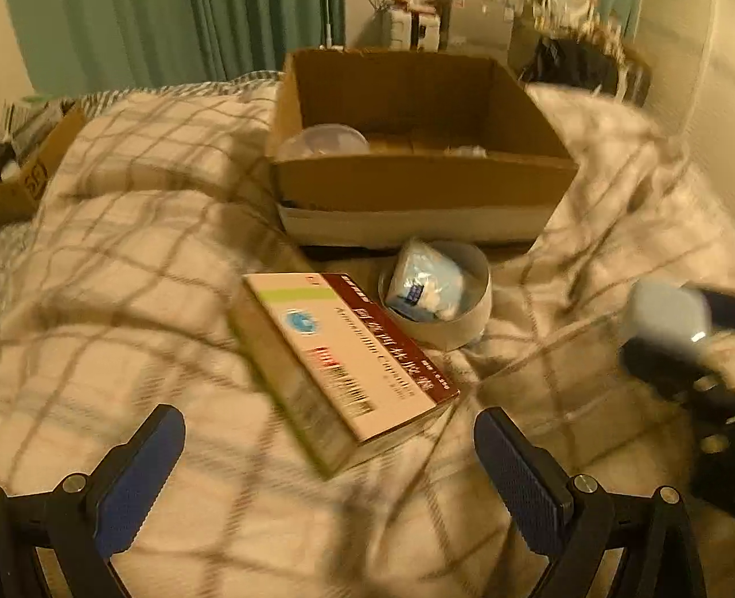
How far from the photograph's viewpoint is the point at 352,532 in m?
0.13

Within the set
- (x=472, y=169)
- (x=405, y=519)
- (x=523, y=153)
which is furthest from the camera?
(x=523, y=153)

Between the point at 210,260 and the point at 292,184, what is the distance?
0.228ft

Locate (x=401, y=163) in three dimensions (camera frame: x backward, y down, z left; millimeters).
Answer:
(-200, -80, -21)

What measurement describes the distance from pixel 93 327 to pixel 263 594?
152 millimetres

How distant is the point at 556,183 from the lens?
0.22 metres

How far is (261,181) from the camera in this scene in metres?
0.29

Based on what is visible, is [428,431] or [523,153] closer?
[428,431]

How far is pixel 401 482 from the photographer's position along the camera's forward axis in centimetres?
15.7

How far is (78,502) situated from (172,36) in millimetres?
2078

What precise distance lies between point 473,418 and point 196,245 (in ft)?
0.66

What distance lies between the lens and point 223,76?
1843mm

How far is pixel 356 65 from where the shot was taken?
29.6 centimetres

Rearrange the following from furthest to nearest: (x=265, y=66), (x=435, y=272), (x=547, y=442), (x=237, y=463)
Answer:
(x=265, y=66)
(x=435, y=272)
(x=547, y=442)
(x=237, y=463)

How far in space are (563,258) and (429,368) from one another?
0.16 m

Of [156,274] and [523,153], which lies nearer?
[156,274]

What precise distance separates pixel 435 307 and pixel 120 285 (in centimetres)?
19.4

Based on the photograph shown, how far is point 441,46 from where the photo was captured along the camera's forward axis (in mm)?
1564

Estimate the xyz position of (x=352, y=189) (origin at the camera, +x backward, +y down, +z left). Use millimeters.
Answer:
(-213, -68, 8)

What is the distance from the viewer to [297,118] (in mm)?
300

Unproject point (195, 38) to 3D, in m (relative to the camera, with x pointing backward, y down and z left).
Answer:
(-1.546, -1.635, 0.998)

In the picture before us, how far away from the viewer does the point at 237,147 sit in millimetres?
299
